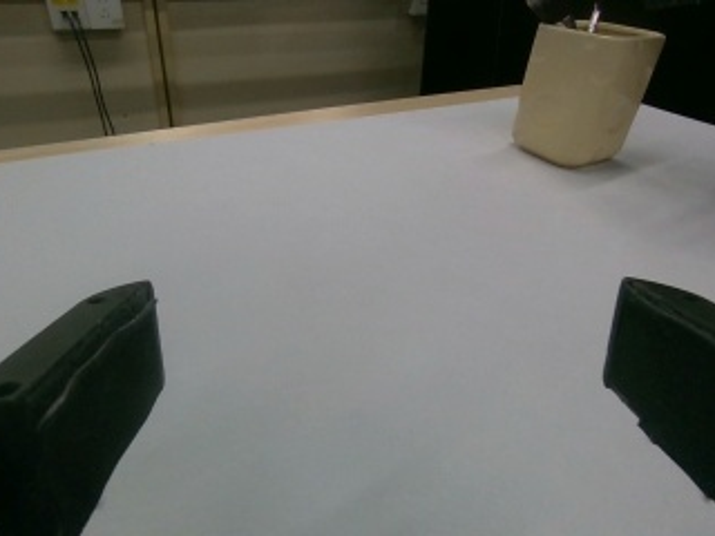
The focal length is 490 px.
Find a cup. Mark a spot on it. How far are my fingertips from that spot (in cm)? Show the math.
Where the fingertips would meet: pixel (376, 300), depth ≈ 11.4 cm
Cup: pixel (588, 92), depth ≈ 39.1 cm
Forward = object depth - fingertip depth = 39.1 - 11.4 = 27.7 cm
Right of the fingertips ≈ 19.6 cm
Down from the fingertips ≈ -15.0 cm
Straight-line distance = √(forward² + right² + down²) = √(27.7² + 19.6² + (-15.0)²) = 37.1 cm
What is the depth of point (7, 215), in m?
0.32
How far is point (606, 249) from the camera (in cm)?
32.2
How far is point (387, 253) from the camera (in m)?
0.30
